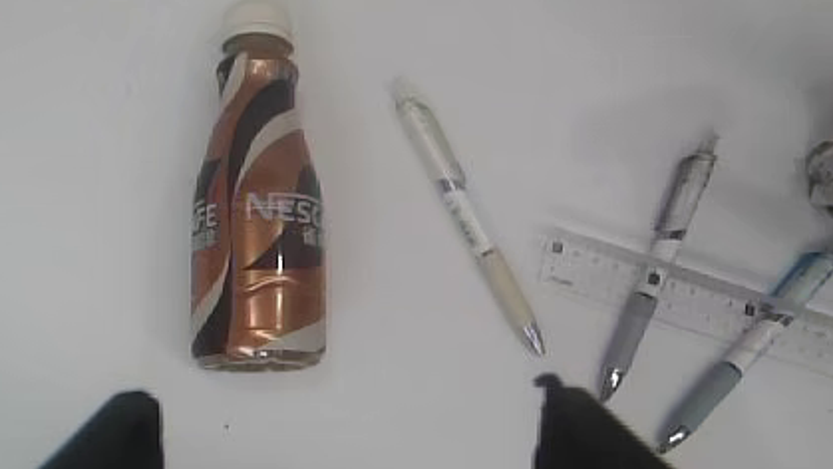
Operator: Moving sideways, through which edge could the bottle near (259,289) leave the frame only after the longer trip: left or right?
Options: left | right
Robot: right
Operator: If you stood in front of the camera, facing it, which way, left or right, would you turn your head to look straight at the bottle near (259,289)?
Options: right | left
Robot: right
